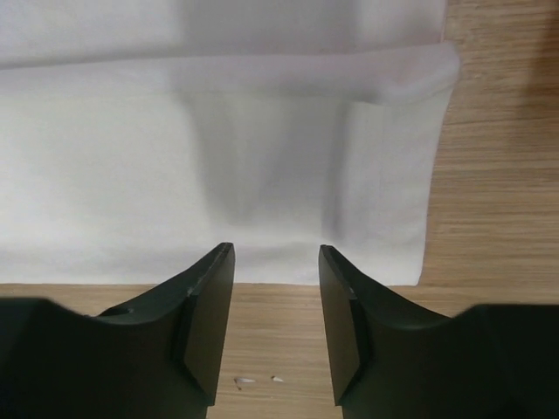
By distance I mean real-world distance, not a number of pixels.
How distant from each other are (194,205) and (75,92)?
6.5cm

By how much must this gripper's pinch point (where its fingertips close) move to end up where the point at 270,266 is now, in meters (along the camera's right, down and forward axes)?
(-0.003, 0.013, 0.033)

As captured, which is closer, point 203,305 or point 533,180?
point 203,305

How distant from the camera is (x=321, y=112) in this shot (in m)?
0.124

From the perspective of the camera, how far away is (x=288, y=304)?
0.206 metres

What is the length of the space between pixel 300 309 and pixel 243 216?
0.267 ft

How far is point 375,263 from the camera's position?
174 mm

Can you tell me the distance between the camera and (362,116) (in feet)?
0.407

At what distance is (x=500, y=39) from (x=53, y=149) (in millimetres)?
173

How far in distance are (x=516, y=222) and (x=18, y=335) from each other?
0.176 metres

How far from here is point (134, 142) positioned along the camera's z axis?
140mm

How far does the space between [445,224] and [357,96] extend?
0.076 m

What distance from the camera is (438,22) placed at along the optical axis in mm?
104

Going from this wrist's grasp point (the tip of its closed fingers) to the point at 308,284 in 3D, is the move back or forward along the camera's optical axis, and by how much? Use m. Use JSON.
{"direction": "forward", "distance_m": 0.040}

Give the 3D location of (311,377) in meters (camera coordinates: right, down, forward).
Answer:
(0.024, 0.132, 0.266)

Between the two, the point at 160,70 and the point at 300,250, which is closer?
the point at 160,70

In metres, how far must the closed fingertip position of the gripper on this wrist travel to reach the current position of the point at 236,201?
0.028

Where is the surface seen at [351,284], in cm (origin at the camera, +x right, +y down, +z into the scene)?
(2.0, 2.1, 9.7)

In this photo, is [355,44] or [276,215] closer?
[355,44]

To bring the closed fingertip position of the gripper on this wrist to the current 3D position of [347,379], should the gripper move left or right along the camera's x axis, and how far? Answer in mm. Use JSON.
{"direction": "right", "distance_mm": 20}

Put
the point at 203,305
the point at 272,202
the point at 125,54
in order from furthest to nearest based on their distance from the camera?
the point at 272,202
the point at 125,54
the point at 203,305

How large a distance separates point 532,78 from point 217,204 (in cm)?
12.8

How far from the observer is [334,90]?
119 mm

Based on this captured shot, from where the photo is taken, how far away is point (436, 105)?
0.120 m

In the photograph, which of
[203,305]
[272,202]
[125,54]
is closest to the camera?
[203,305]

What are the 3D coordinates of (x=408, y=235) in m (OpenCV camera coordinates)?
(0.060, 0.012, 0.160)

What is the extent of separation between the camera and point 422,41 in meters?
0.107
